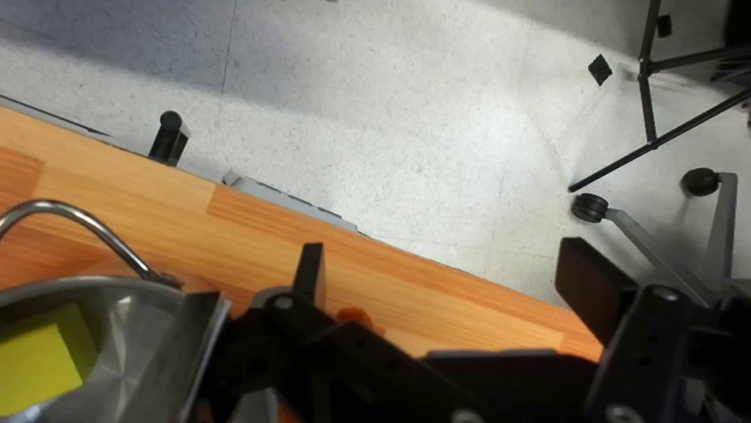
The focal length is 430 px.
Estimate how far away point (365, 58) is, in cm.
84.0
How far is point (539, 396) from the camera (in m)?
0.084
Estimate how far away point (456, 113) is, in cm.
91.8
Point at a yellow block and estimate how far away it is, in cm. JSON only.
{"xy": [37, 368], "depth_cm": 16.8}
